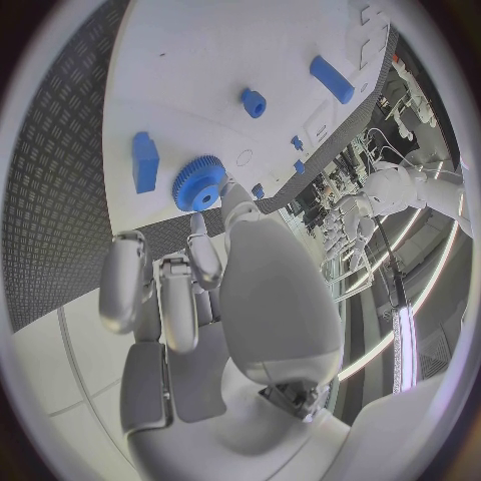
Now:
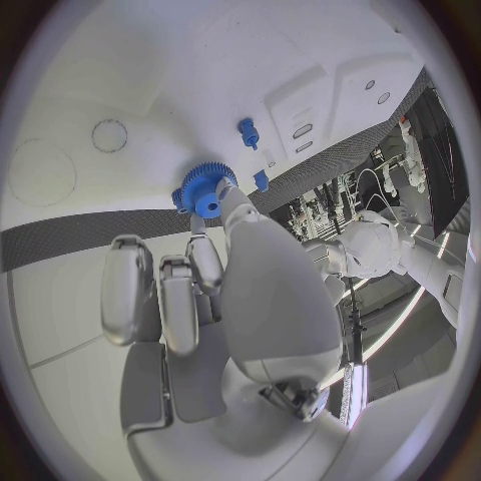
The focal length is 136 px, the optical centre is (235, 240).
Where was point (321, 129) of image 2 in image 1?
[330, 123]
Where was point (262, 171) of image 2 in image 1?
[298, 161]
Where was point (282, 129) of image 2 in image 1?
[310, 134]
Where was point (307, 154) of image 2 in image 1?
[323, 141]
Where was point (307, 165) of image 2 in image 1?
[325, 145]
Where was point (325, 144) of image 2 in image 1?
[333, 129]
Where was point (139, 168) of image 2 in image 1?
[246, 174]
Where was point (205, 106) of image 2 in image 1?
[281, 137]
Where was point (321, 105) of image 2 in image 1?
[328, 113]
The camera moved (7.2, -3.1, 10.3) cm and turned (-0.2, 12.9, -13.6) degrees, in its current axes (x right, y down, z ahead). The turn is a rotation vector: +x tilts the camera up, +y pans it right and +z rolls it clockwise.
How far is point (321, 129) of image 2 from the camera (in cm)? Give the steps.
In image 1: (330, 123)
Lens distortion: too large to triangulate
Depth by eye ≈ 12.9 cm
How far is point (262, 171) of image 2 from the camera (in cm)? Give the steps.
In image 1: (298, 161)
Lens distortion: too large to triangulate
Depth by eye ≈ 19.9 cm
